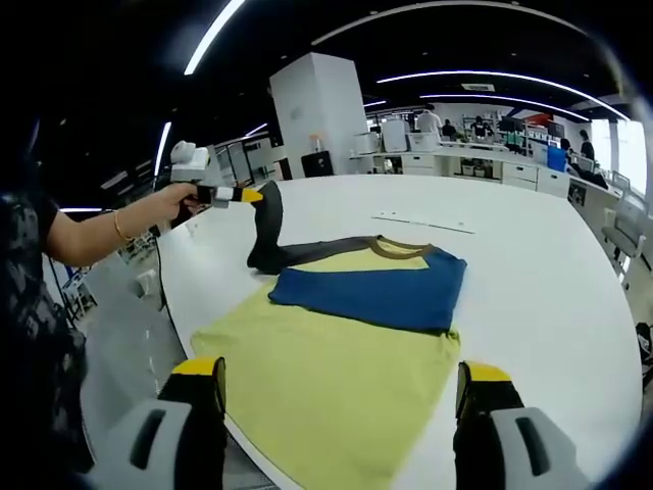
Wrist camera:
How much distance separates the camera from the dark sleeve at pixel (267,227)?
A) 22 centimetres
B) 40 centimetres
B
How much distance separates the camera from the surface at (391,250)?
A) 70 centimetres
B) 44 centimetres
B
How much distance separates the camera from the surface at (298,277)?
A) 19 centimetres
B) 41 centimetres
B
How much distance separates the camera from the blue sleeve at pixel (371,289)?
A) 35 centimetres
B) 18 centimetres
A
How much distance separates the camera from the surface at (509,306)?
A) 24 centimetres
B) 12 centimetres
A
How much distance separates the camera from the surface at (196,240)?
A) 84 centimetres
B) 119 centimetres
A
